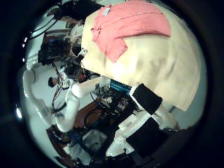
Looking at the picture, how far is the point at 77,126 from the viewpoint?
1.009m

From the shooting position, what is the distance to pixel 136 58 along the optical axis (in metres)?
0.278

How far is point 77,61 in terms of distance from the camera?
0.658 feet

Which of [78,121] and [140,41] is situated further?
[78,121]

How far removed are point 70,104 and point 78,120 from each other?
142.6cm

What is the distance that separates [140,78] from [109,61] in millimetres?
260

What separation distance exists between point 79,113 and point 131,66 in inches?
70.39

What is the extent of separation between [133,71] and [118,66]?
115mm

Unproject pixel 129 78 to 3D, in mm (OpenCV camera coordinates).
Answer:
(134, -26, 346)

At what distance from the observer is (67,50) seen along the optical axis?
0.151 m

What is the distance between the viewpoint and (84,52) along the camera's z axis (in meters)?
0.198

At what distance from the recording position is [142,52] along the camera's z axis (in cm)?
24.5

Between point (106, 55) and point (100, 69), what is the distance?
142 millimetres

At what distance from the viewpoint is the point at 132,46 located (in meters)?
0.264

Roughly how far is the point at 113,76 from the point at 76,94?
0.305 metres

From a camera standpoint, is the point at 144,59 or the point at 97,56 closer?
the point at 144,59

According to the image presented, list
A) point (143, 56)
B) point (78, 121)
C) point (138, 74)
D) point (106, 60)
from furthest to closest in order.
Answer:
point (78, 121) > point (106, 60) > point (138, 74) > point (143, 56)

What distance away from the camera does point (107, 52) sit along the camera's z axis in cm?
36.5

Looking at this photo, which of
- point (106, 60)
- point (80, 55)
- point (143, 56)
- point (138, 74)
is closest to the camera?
point (80, 55)

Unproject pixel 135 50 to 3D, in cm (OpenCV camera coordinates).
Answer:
(15.0, -18.9, 26.4)

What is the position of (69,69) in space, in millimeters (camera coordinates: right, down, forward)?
(-172, -58, 185)

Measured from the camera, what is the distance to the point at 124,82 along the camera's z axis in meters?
0.382
